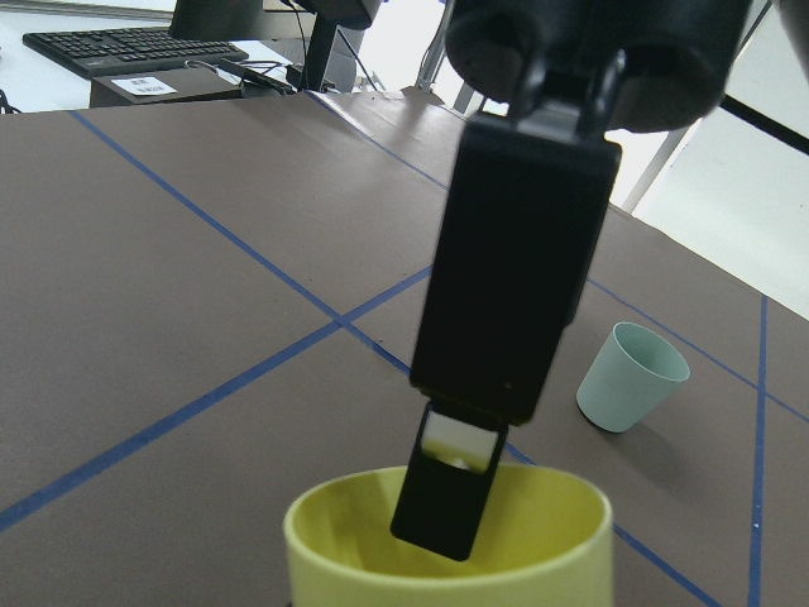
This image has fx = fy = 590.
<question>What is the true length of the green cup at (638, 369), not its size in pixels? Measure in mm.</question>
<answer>101 millimetres.</answer>
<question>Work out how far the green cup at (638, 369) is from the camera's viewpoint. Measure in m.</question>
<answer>0.504 metres.</answer>
